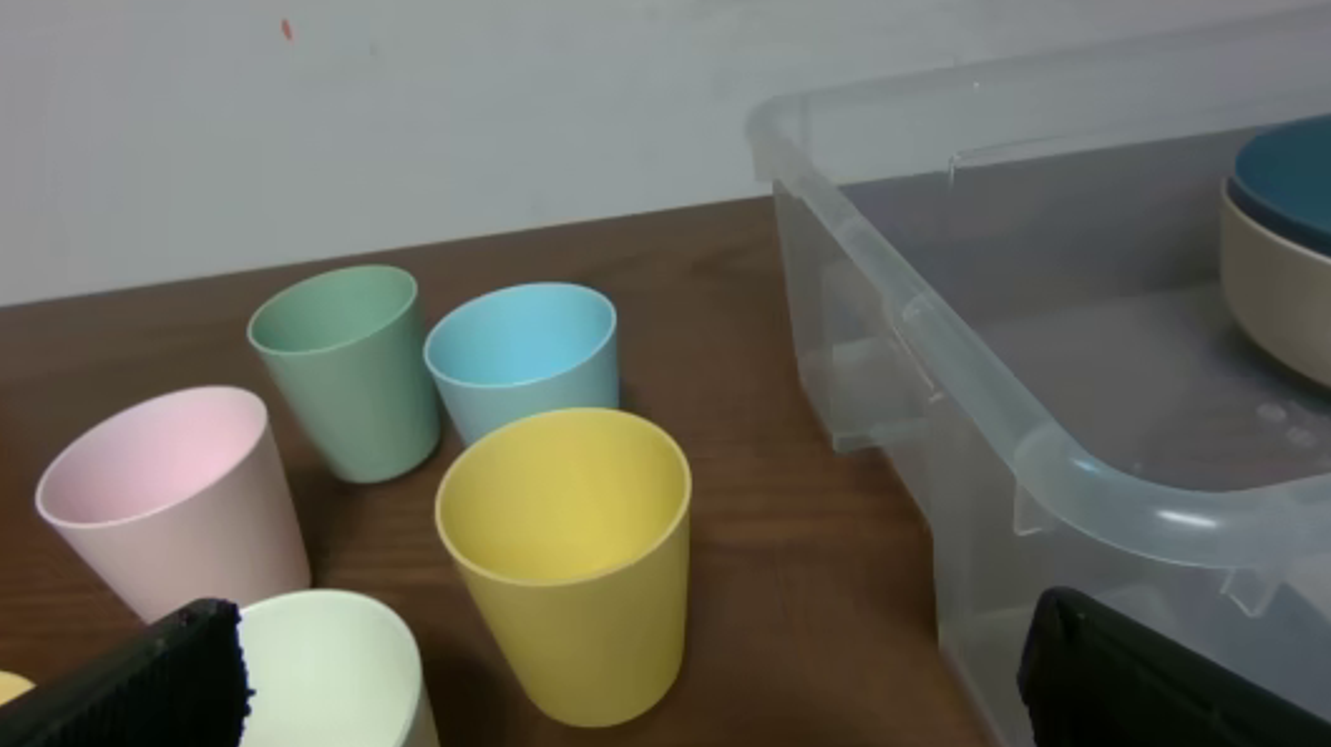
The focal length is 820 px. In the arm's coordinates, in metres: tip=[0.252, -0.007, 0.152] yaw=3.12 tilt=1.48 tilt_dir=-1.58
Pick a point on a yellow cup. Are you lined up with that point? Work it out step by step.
Yellow cup: pixel (564, 496)
Spot straight below the gripper: below the image
Error right in the image ≈ -0.030 m
Error up in the image ≈ 0.153 m
Image right, in the arm's axes = (cos(yaw), sin(yaw)) = (cos(3.12), sin(3.12)) = (-1.000, 0.022)
Image up, in the arm's axes = (-sin(yaw), cos(yaw)) = (-0.022, -1.000)
Move = error right · image right + error up · image up = -0.030 · (-1.000, 0.022) + 0.153 · (-0.022, -1.000) = (0.027, -0.154) m
Goal = tip + move = (0.252, -0.007) + (0.027, -0.154) = (0.279, -0.161) m
Distance to move = √(0.027² + (-0.154)²) = 0.156 m
Lined up (within 0.02 m)? 0.156 ≥ 0.02, so no
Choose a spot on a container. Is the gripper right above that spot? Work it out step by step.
Container: pixel (1000, 250)
Spot straight below the gripper: below the image
Error right in the image ≈ 0.177 m
Error up in the image ≈ 0.300 m
Image right, in the arm's axes = (cos(yaw), sin(yaw)) = (cos(3.12), sin(3.12)) = (-1.000, 0.022)
Image up, in the arm's axes = (-sin(yaw), cos(yaw)) = (-0.022, -1.000)
Move = error right · image right + error up · image up = 0.177 · (-1.000, 0.022) + 0.300 · (-0.022, -1.000) = (-0.184, -0.296) m
Goal = tip + move = (0.252, -0.007) + (-0.184, -0.296) = (0.068, -0.303) m
Distance to move = √((-0.184)² + (-0.296)²) = 0.349 m
Lined up (within 0.02 m)? 0.349 ≥ 0.02, so no
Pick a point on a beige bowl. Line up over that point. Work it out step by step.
Beige bowl: pixel (1324, 310)
Spot straight below the gripper: below the image
Error right in the image ≈ 0.263 m
Error up in the image ≈ 0.209 m
Image right, in the arm's axes = (cos(yaw), sin(yaw)) = (cos(3.12), sin(3.12)) = (-1.000, 0.022)
Image up, in the arm's axes = (-sin(yaw), cos(yaw)) = (-0.022, -1.000)
Move = error right · image right + error up · image up = 0.263 · (-1.000, 0.022) + 0.209 · (-0.022, -1.000) = (-0.268, -0.203) m
Goal = tip + move = (0.252, -0.007) + (-0.268, -0.203) = (-0.016, -0.210) m
Distance to move = √((-0.268)² + (-0.203)²) = 0.336 m
Lined up before the move (within 0.02 m)? 0.336 ≥ 0.02, so no
